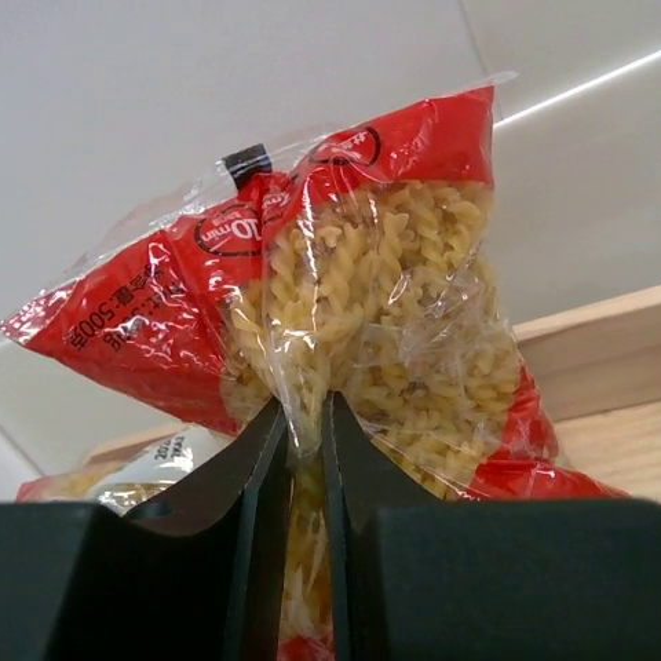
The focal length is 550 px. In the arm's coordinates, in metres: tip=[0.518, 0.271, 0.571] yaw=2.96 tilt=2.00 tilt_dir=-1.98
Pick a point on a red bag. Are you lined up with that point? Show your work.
Red bag: pixel (366, 303)
Spot straight below the gripper: (308, 404)
Error right in the image ≈ 0.026 m
Error up in the image ≈ 0.001 m
Image right, in the arm's axes = (cos(yaw), sin(yaw)) = (cos(2.96), sin(2.96)) = (-0.984, 0.181)
Image up, in the arm's axes = (-sin(yaw), cos(yaw)) = (-0.181, -0.984)
Move = error right × image right + error up × image up = 0.026 × (-0.984, 0.181) + 0.001 × (-0.181, -0.984) = (-0.026, 0.004) m
New position = tip + move = (0.518, 0.271) + (-0.026, 0.004) = (0.492, 0.275) m
Length of the move = √((-0.026)² + 0.004²) = 0.026 m
Lined up (within 0.02 m)? 0.026 ≥ 0.02, so no
